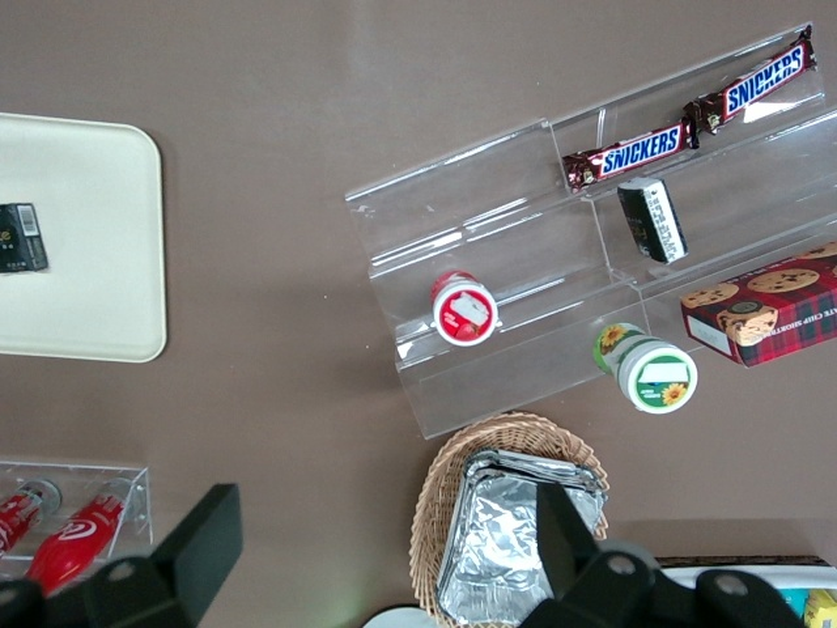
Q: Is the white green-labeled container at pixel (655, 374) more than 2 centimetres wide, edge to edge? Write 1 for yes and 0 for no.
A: 1
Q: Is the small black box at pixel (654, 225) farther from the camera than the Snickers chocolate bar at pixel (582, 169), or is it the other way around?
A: The Snickers chocolate bar
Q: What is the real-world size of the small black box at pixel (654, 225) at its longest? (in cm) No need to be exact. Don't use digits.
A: Eight centimetres
